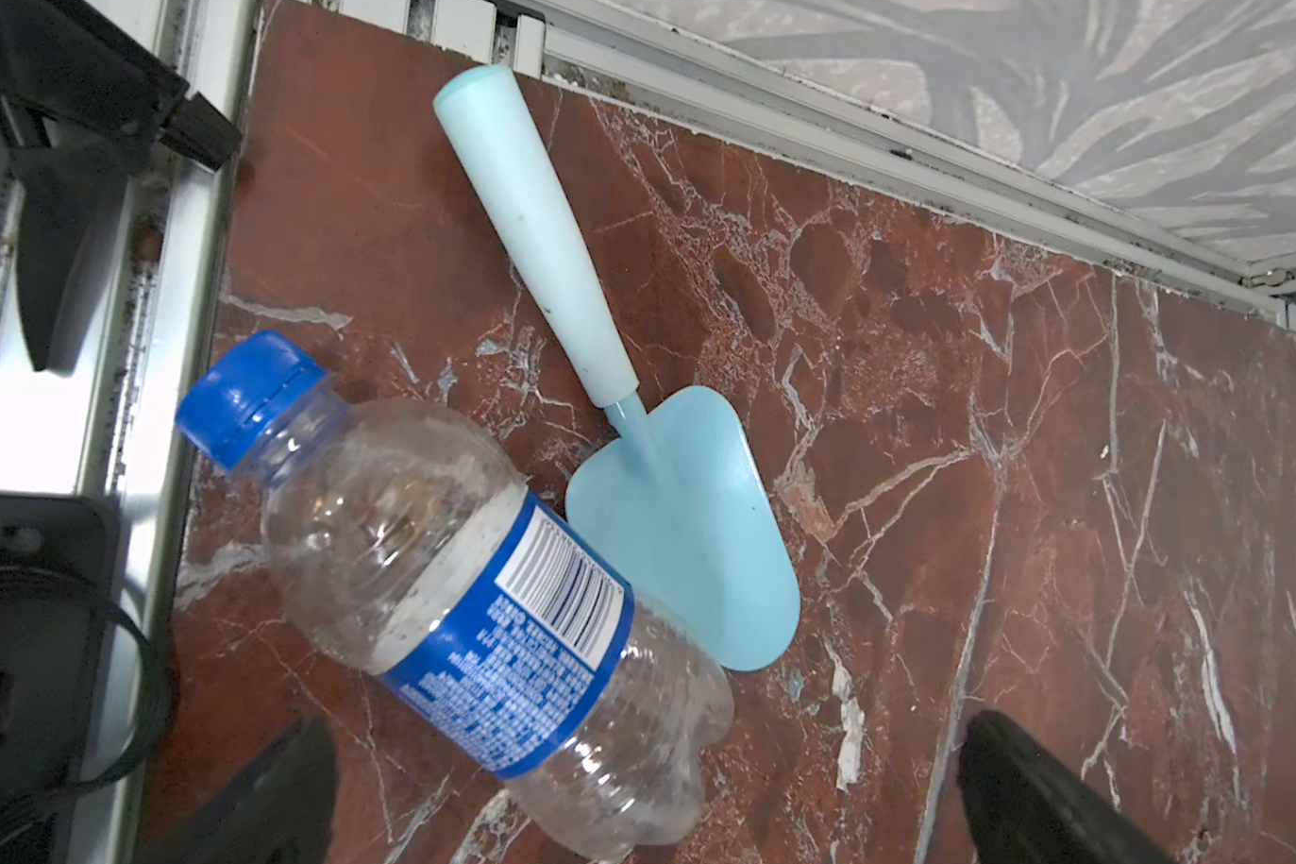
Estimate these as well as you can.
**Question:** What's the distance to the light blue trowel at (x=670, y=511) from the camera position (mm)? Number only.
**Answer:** 225

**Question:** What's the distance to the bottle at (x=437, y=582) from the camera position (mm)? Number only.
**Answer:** 142

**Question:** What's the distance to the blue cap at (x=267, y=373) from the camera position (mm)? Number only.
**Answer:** 142

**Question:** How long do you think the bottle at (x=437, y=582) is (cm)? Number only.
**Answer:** 15.8

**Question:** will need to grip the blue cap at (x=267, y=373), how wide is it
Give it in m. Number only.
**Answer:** 0.017

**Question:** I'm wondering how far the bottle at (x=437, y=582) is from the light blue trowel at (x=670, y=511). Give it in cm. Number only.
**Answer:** 10.0

